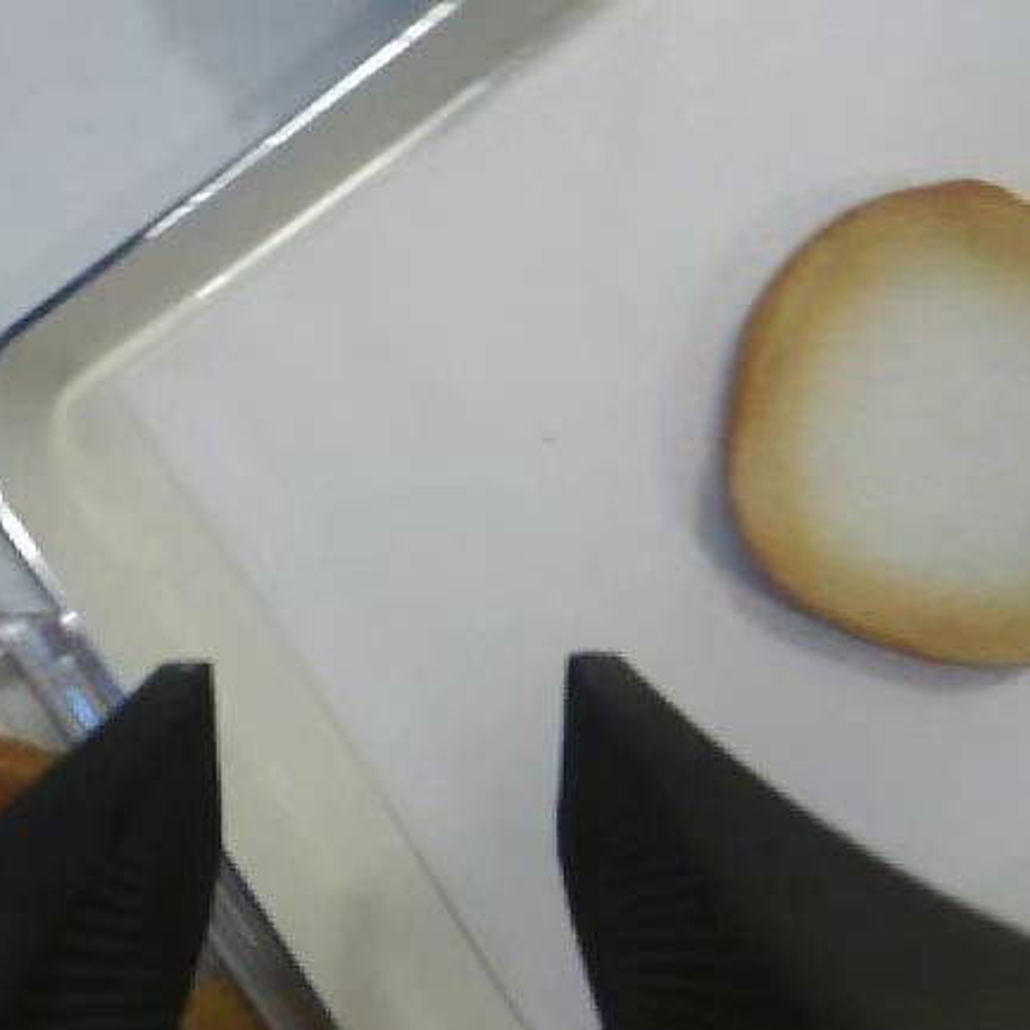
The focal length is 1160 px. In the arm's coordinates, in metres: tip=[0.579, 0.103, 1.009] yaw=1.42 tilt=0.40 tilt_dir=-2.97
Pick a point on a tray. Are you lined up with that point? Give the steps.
Tray: pixel (15, 676)
Spot straight below the gripper: (460, 639)
Error right in the image ≈ -0.095 m
Error up in the image ≈ -0.005 m
Image right, in the arm's axes = (cos(yaw), sin(yaw)) = (cos(1.42), sin(1.42)) = (0.150, 0.989)
Image up, in the arm's axes = (-sin(yaw), cos(yaw)) = (-0.989, 0.150)
Move = error right · image right + error up · image up = -0.095 · (0.150, 0.989) + (-0.005) · (-0.989, 0.150) = (-0.009, -0.095) m
Goal = tip + move = (0.579, 0.103) + (-0.009, -0.095) = (0.570, 0.008) m
Length of the move = √((-0.009)² + (-0.095)²) = 0.095 m
Lined up (within 0.02 m)? 0.095 ≥ 0.02, so no
